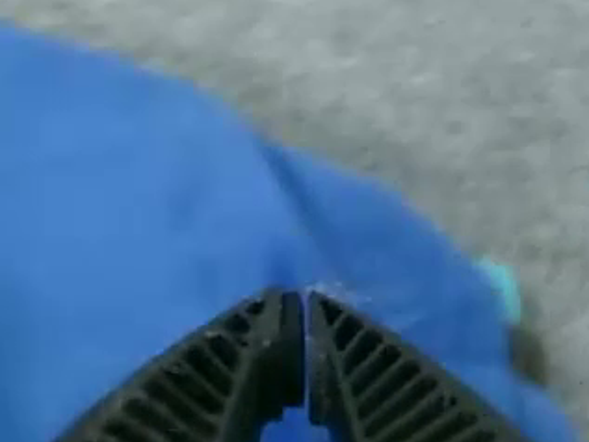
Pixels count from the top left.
- viewer distance to the point at [292, 138]: 0.272 m
- the point at [554, 307]/the point at [262, 359] farther from lens: the point at [554, 307]
- farther target (the point at [370, 39], the point at [220, 420]): the point at [370, 39]
- camera depth of the point at [248, 23]: 0.288 m
- the point at [210, 47] range from camera: 0.282 m
- dist the point at [370, 39] to the point at [262, 359]: 0.195 m
